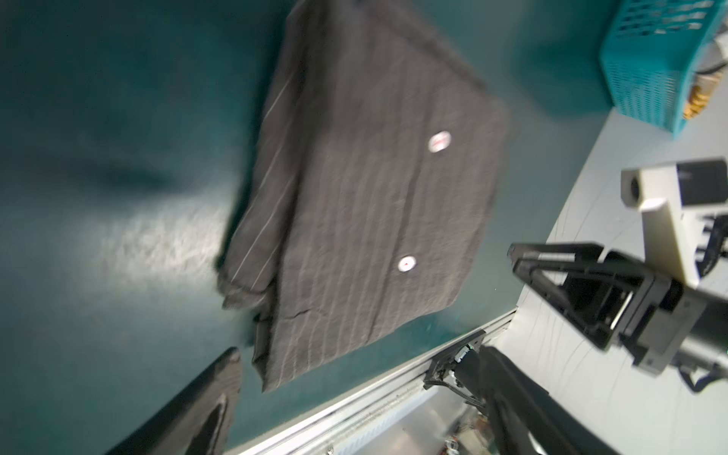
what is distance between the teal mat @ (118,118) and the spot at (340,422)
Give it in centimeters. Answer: 36 cm
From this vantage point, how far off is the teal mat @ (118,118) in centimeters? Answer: 10 cm
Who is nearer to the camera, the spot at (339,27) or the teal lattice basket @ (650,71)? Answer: the spot at (339,27)
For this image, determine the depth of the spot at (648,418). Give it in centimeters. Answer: 52 cm
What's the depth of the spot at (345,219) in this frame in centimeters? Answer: 16 cm
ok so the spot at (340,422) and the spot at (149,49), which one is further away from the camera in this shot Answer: the spot at (340,422)
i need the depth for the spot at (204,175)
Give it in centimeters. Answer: 13 cm
